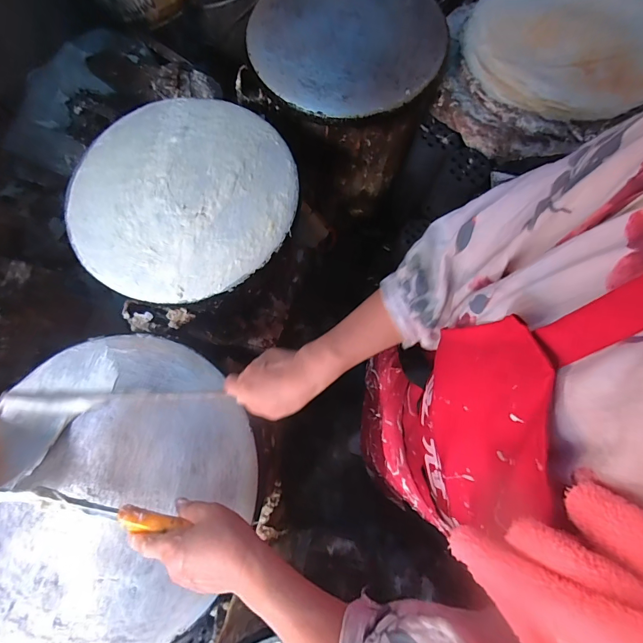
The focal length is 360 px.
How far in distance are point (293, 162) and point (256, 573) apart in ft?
1.824

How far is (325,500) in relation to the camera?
1302 millimetres

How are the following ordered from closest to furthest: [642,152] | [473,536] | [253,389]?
[642,152] < [473,536] < [253,389]

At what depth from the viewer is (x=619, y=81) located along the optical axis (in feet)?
2.155

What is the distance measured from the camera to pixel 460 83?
2.446 ft

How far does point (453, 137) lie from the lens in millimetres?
804

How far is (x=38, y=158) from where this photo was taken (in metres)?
0.741

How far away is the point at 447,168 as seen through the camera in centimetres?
78.4

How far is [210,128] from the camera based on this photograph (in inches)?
23.43

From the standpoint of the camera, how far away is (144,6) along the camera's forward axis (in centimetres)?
75.3

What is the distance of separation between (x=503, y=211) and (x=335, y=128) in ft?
1.501

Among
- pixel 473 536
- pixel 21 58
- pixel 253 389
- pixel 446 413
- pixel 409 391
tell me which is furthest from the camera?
pixel 21 58

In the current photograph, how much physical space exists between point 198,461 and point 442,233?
41.3 centimetres

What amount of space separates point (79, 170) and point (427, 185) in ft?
2.429

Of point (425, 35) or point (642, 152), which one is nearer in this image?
point (642, 152)

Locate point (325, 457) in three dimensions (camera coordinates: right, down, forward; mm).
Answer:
(11, 480, 1349)

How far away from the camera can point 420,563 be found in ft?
2.862

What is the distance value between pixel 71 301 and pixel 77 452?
1.813 ft

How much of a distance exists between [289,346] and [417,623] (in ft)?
3.805

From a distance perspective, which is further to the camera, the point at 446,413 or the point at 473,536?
the point at 446,413

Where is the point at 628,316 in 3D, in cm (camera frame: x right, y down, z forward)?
(15.2, -0.4, 18.4)

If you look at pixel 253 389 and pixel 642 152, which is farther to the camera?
pixel 253 389

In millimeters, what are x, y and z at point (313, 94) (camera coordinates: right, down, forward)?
(-17, -410, 615)
